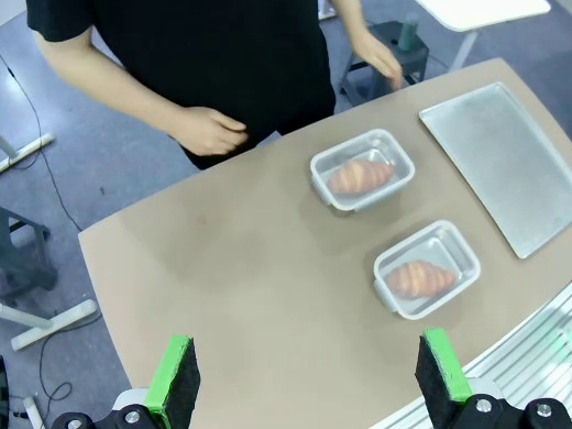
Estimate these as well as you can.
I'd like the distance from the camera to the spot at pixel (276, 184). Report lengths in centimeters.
81.1
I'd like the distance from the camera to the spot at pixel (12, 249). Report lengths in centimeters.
136.8
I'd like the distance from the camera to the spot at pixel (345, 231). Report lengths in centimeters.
77.2
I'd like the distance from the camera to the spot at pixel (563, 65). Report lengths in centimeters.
222.7
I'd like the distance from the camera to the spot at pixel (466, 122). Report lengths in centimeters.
88.4
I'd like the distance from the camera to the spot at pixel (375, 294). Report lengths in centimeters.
72.7
